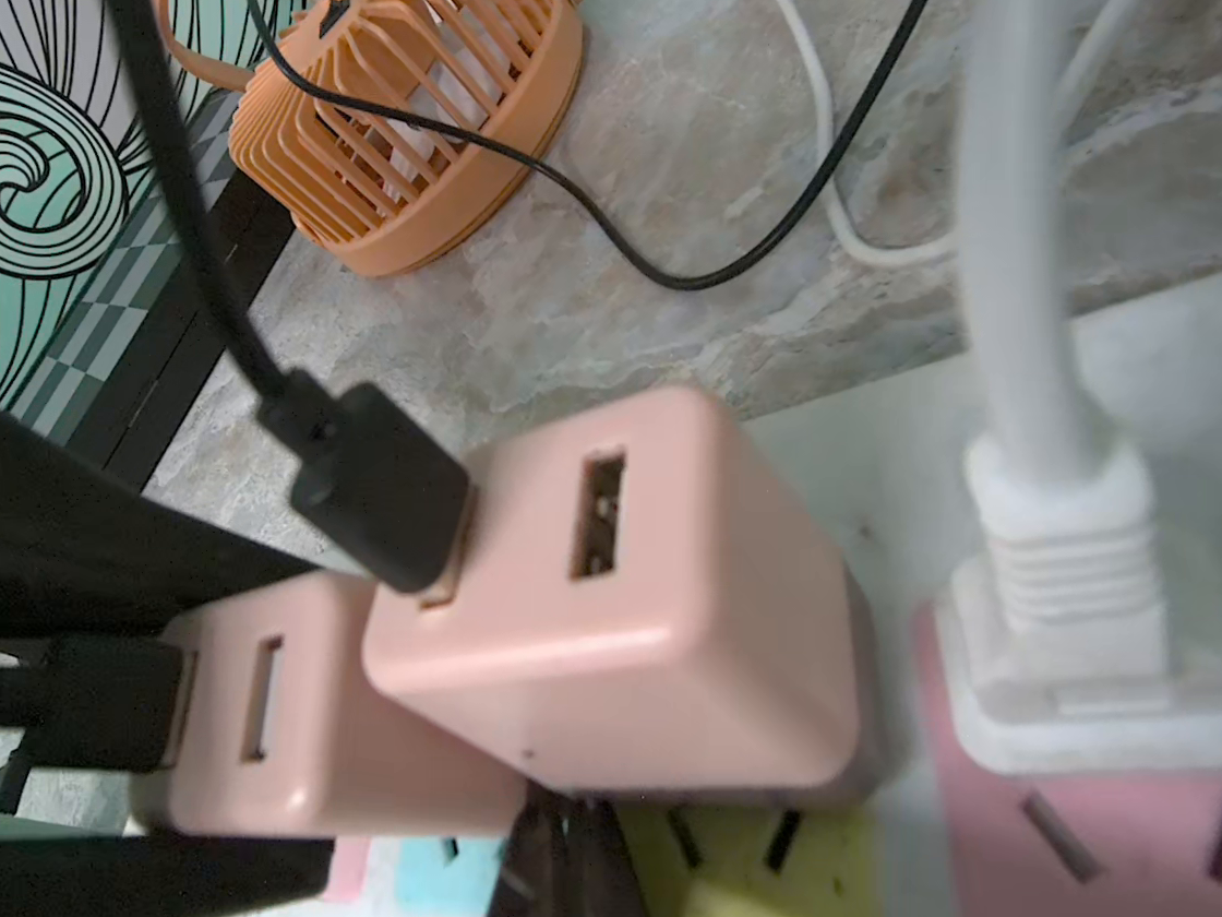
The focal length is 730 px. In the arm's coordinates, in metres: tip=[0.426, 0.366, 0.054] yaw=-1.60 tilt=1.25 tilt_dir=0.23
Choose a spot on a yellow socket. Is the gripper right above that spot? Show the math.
Yellow socket: pixel (766, 884)
Going straight down, the gripper lands at: (714, 898)
Offset right in the picture: about 0.020 m
Offset up in the picture: about -0.003 m
Picture right, in the arm's axes = (cos(yaw), sin(yaw)) = (cos(-1.60), sin(-1.60)) = (-0.029, -1.000)
Picture up, in the arm's axes = (-sin(yaw), cos(yaw)) = (1.000, -0.029)
Move = offset right * picture right + offset up * picture up = 0.020 * (-0.029, -1.000) + (-0.003) * (1.000, -0.029) = (-0.004, -0.020) m
Target = tip + move = (0.426, 0.366) + (-0.004, -0.020) = (0.422, 0.346) m
Length of the move = sqrt((-0.004)^2 + (-0.020)^2) = 0.02040 m
Lined up (within 0.02 m)? 0.02040 >= 0.02, so no
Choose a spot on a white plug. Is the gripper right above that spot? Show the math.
White plug: pixel (1097, 675)
Going straight down, the gripper lands at: (714, 898)
Offset right in the picture: about 0.064 m
Offset up in the picture: about 0.006 m
Picture right, in the arm's axes = (cos(yaw), sin(yaw)) = (cos(-1.60), sin(-1.60)) = (-0.029, -1.000)
Picture up, in the arm's axes = (-sin(yaw), cos(yaw)) = (1.000, -0.029)
Move = offset right * picture right + offset up * picture up = 0.064 * (-0.029, -1.000) + 0.006 * (1.000, -0.029) = (0.004, -0.064) m
Target = tip + move = (0.426, 0.366) + (0.004, -0.064) = (0.430, 0.302) m
Length of the move = sqrt(0.004^2 + (-0.064)^2) = 0.064 m
Lined up (within 0.02 m)? 0.064 >= 0.02, so no
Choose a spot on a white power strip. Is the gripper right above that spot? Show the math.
White power strip: pixel (1186, 380)
Going straight down, the gripper lands at: (714, 898)
Offset right in the picture: about 0.085 m
Offset up in the picture: about 0.038 m
Picture right, in the arm's axes = (cos(yaw), sin(yaw)) = (cos(-1.60), sin(-1.60)) = (-0.029, -1.000)
Picture up, in the arm's axes = (-sin(yaw), cos(yaw)) = (1.000, -0.029)
Move = offset right * picture right + offset up * picture up = 0.085 * (-0.029, -1.000) + 0.038 * (1.000, -0.029) = (0.036, -0.086) m
Target = tip + move = (0.426, 0.366) + (0.036, -0.086) = (0.462, 0.280) m
Length of the move = sqrt(0.036^2 + (-0.086)^2) = 0.093 m
Lined up (within 0.02 m)? 0.093 >= 0.02, so no
